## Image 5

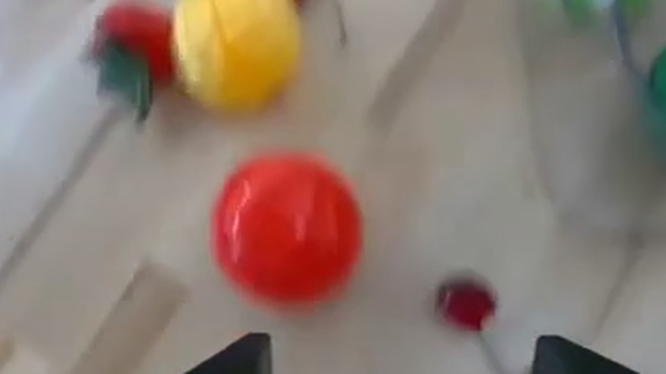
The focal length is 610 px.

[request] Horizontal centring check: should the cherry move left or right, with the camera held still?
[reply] Left
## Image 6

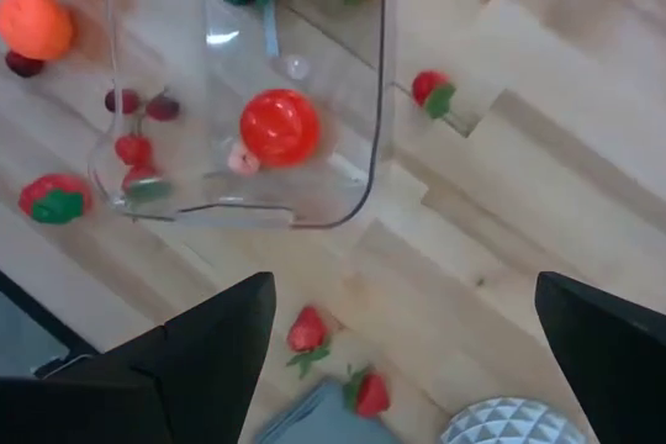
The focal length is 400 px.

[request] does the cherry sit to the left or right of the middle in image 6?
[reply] Left
